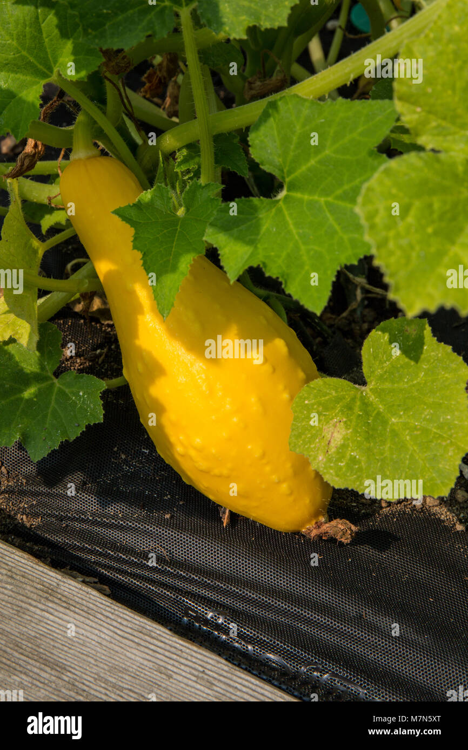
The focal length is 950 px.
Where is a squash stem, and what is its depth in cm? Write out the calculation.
Location: (198, 97)
Endpoints: (185, 8), (210, 181)
Span in the image = sqrt((210 - 185)**2 + (181 - 8)**2) = 175 px
Actual span ~ 8.1 cm
Depth = focal length * actual span / span in the image = 950 * 8.1 / 175 = 44.0 cm
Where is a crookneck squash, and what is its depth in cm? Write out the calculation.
Location: (195, 386)
Endpoints: (72, 161), (300, 530)
Span in the image = sqrt((300 - 72)**2 + (530 - 161)**2) = 434 px
Actual span ~ 21.6 cm
Depth = focal length * actual span / span in the image = 950 * 21.6 / 434 = 47.3 cm
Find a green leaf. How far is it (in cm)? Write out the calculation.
Location: (305, 194)
Endpoints: (272, 275), (344, 100)
Span in the image = sqrt((344 - 272)**2 + (275 - 100)**2) = 189 px
Actual span ~ 8.0 cm
Depth = focal length * actual span / span in the image = 950 * 8.0 / 189 = 40.2 cm
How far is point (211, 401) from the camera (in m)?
0.461
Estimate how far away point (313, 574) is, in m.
0.491
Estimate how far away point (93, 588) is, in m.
0.493
